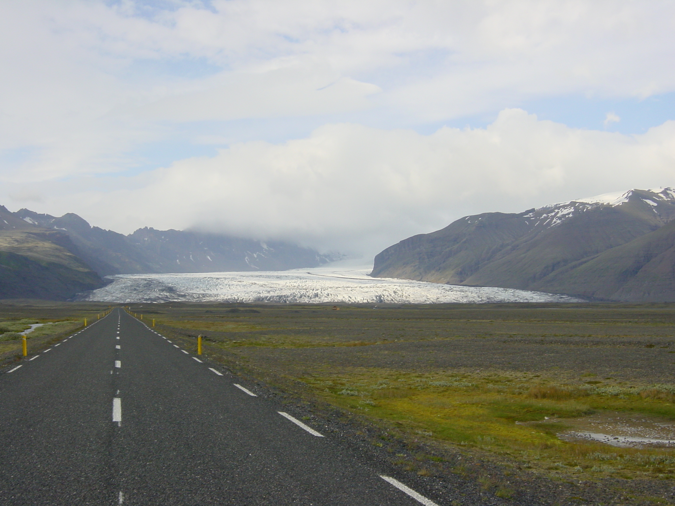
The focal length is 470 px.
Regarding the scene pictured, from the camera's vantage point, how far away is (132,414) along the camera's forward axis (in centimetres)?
1223

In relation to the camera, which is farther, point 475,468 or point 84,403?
point 84,403

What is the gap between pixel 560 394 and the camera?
66.6ft

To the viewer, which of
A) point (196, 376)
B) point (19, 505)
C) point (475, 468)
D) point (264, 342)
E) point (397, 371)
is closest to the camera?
point (19, 505)

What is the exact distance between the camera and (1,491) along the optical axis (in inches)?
285

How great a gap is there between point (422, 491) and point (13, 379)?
1669cm

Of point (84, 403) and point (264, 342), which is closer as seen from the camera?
point (84, 403)

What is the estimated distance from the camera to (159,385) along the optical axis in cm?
1641

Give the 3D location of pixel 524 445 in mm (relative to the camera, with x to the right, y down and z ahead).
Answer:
(5149, 5294, 12992)

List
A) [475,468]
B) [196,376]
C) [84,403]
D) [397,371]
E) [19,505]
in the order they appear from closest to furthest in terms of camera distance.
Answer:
1. [19,505]
2. [475,468]
3. [84,403]
4. [196,376]
5. [397,371]

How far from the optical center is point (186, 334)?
48438 mm

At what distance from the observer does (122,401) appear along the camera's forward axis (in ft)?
45.2

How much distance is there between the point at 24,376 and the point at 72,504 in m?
14.5

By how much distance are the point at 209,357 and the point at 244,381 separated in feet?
30.5

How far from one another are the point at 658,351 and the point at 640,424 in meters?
23.2

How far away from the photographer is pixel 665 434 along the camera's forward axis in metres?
14.6

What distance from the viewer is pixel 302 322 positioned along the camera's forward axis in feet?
254

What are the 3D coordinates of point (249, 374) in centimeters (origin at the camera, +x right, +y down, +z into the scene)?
(-391, 537, 2086)

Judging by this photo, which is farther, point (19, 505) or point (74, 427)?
point (74, 427)

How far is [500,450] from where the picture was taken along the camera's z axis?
471 inches

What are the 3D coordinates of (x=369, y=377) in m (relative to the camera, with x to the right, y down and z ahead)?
(1.74, 6.69, 25.36)

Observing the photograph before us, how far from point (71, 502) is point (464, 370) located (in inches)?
951

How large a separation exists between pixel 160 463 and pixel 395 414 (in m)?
9.52
